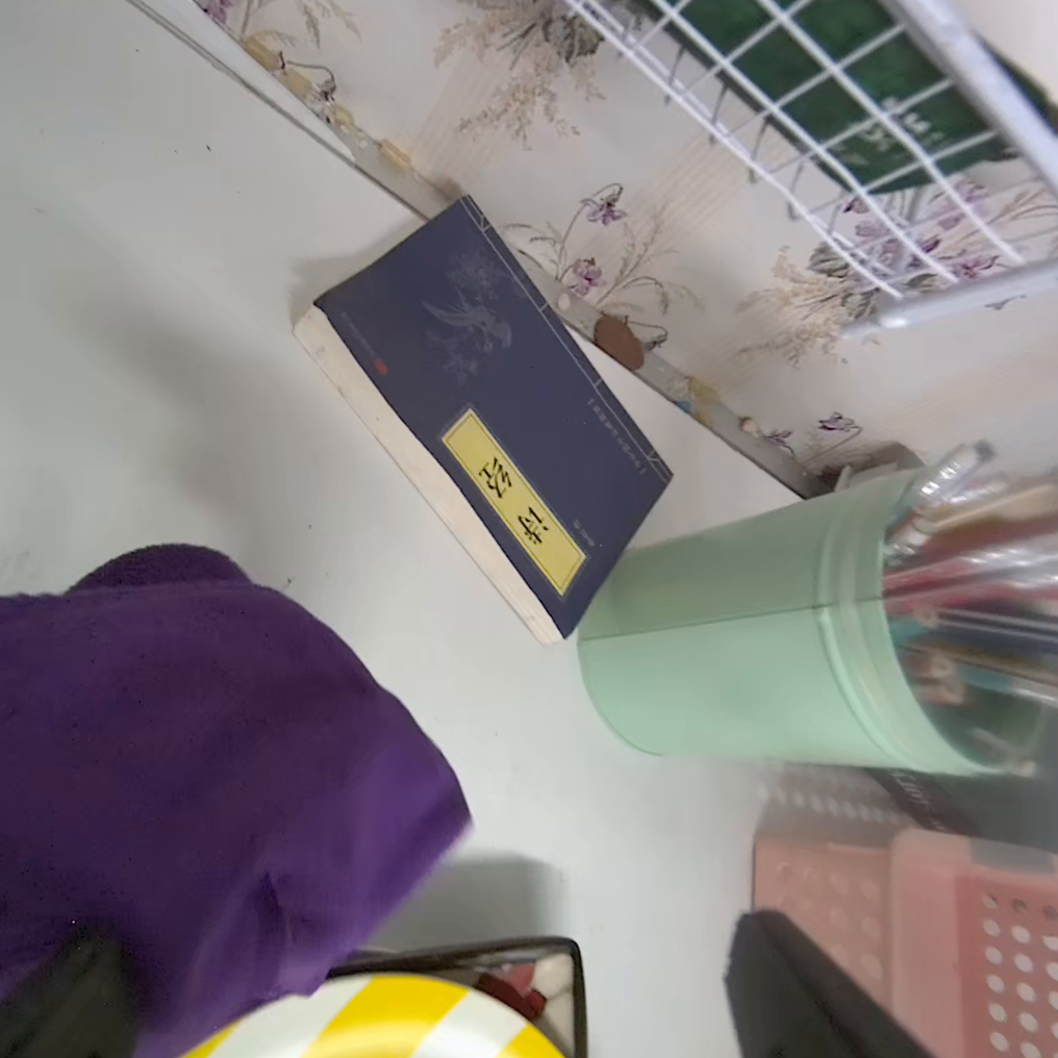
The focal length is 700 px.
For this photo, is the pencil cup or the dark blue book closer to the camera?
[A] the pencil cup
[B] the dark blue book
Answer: A
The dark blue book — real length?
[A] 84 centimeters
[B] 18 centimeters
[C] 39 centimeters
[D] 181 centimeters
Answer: B
